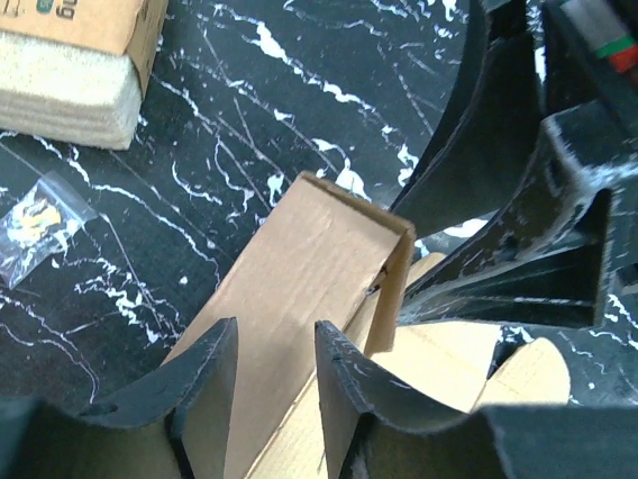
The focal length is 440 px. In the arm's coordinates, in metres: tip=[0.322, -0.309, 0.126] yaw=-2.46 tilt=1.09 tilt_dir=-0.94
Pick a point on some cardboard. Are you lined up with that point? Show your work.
Cardboard: at (125, 27)
Where the gripper would land if lowered vertically: (271, 334)
Offset right in the picture: about -0.077 m
Offset up in the picture: about 0.162 m
Picture right, in the arm's axes = (cos(yaw), sin(yaw)) = (cos(-2.46), sin(-2.46)) = (-0.777, -0.630)
Picture up, in the arm's axes = (-sin(yaw), cos(yaw)) = (0.630, -0.777)
Move = offset right * picture right + offset up * picture up = -0.077 * (-0.777, -0.630) + 0.162 * (0.630, -0.777) = (0.162, -0.077) m
Target = tip + move = (0.322, -0.309) + (0.162, -0.077) = (0.484, -0.386) m
Length of the move = sqrt(0.162^2 + (-0.077)^2) = 0.179 m
Lined up (within 0.02 m)? 0.179 >= 0.02, so no
